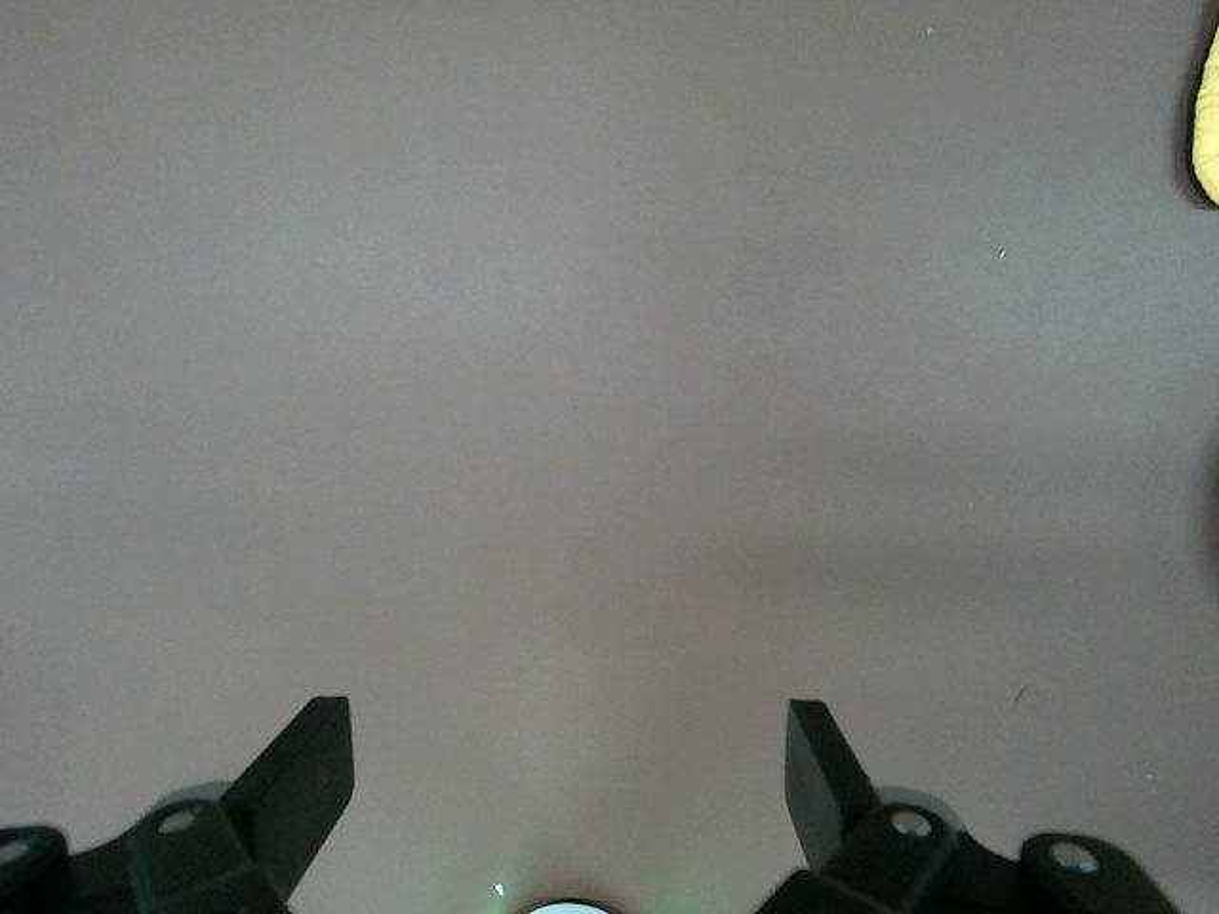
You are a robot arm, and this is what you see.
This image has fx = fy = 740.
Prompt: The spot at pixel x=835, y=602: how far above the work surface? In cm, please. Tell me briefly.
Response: Its height is 0.0 cm.

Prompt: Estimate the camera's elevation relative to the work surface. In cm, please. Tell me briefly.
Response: It's 62.5 cm up.

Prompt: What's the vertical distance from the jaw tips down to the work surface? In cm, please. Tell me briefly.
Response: I'd estimate 47.5 cm.

